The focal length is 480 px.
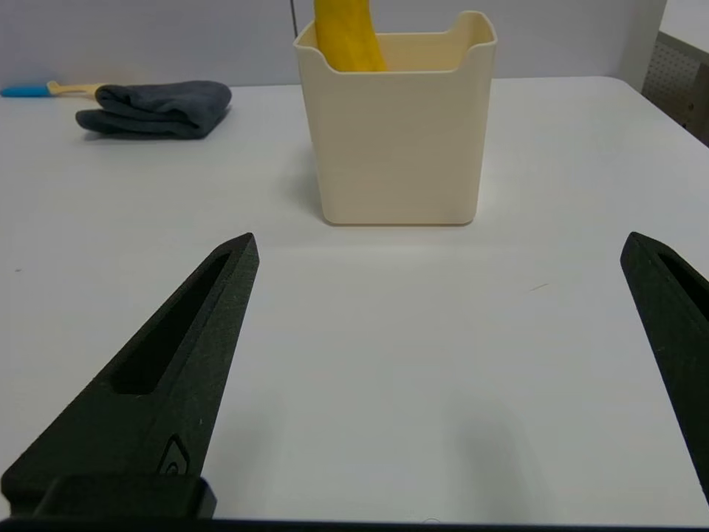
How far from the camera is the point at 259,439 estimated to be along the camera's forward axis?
21.6 centimetres

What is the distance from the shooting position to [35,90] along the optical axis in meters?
0.66

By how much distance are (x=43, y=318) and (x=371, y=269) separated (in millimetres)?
197

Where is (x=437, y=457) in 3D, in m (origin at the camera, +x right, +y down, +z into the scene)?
(0.035, 0.081, 0.199)

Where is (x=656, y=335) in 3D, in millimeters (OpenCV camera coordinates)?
(64, 15, 96)

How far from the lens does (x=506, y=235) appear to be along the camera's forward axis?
0.33 metres

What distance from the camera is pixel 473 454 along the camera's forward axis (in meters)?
0.20

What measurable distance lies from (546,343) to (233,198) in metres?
0.27

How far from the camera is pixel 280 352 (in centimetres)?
25.7

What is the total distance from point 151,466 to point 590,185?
0.38 m

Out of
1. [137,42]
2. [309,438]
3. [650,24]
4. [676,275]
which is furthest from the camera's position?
[137,42]

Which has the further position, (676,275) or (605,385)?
(605,385)

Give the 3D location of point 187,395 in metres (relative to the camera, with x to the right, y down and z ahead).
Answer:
(-0.027, 0.021, 0.081)

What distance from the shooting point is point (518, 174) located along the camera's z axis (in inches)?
15.60

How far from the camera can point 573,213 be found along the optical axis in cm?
34.1

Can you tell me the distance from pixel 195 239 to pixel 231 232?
0.03 m

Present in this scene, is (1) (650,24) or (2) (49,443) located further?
(1) (650,24)

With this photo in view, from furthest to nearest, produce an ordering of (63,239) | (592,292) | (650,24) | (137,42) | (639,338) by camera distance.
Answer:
(137,42)
(650,24)
(63,239)
(592,292)
(639,338)

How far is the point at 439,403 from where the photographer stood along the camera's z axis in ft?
0.72

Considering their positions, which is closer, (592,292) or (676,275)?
(676,275)

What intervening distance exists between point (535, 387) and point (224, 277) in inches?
6.85

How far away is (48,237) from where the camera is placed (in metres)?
0.37

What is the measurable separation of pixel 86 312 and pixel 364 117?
20.3 centimetres
